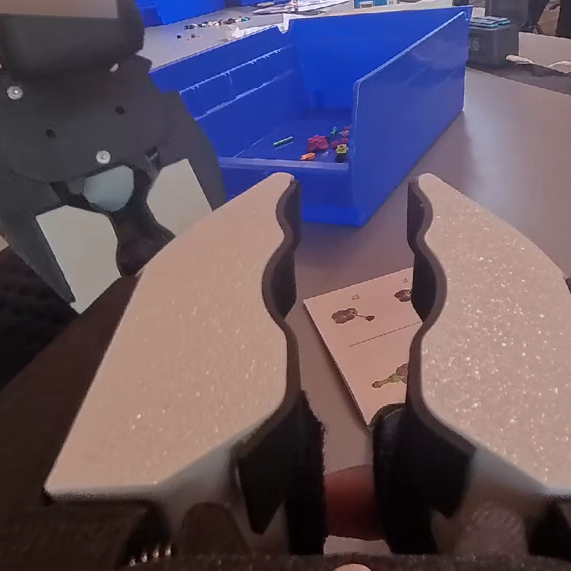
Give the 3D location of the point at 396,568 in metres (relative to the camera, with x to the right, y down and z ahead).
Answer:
(0.011, 0.026, 0.055)

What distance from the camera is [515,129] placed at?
0.478 meters

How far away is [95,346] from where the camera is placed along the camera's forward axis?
0.087 metres

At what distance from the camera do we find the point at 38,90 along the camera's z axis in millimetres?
245

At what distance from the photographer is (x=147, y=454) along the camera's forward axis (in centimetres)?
7.2

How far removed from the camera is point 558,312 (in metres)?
0.084

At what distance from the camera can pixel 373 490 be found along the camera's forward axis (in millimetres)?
211

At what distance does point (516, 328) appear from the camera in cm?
8.2

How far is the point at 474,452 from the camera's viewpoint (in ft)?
0.222

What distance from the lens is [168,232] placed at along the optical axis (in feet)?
0.890

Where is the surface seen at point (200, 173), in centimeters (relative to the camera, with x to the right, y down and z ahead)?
(-3.9, -5.6, 27.4)
